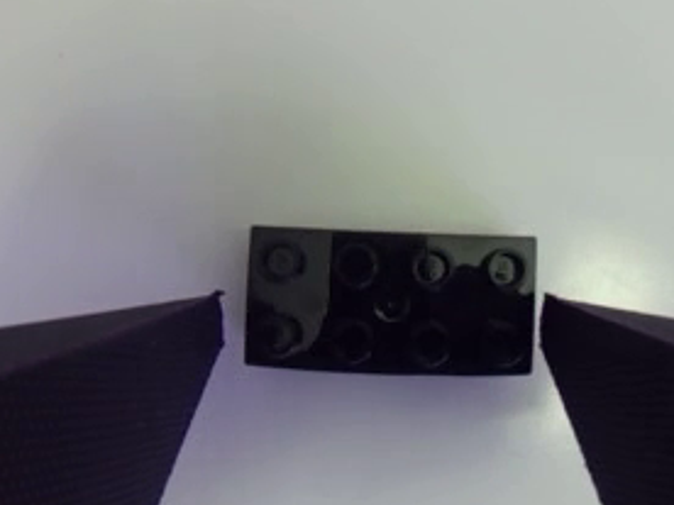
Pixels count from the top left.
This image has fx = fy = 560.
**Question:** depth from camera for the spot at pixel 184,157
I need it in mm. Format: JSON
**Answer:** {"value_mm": 142}

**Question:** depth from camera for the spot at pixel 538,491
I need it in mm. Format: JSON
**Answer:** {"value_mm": 133}

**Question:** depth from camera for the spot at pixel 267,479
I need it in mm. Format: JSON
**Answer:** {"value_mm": 138}

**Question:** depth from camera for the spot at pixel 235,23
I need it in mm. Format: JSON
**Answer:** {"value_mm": 142}

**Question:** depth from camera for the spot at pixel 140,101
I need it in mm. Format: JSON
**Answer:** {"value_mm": 144}

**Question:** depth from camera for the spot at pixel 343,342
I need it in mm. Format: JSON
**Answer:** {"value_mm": 119}

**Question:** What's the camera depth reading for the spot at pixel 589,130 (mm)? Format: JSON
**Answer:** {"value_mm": 135}

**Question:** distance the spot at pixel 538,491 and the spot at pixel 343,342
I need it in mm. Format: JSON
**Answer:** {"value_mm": 70}

